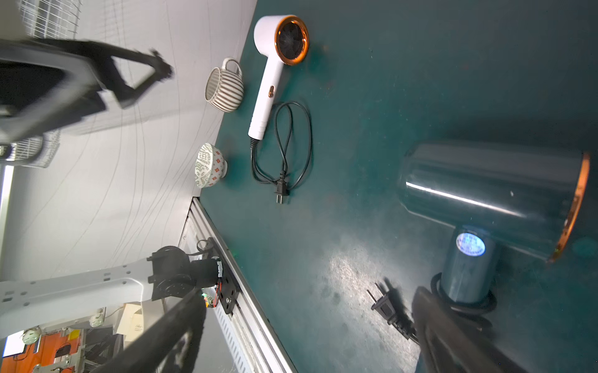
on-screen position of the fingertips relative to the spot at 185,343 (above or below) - above
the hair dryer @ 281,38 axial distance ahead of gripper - 41.4cm
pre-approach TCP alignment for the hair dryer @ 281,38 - 5.2cm left, then 13.9cm up
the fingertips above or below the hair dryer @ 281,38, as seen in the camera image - below
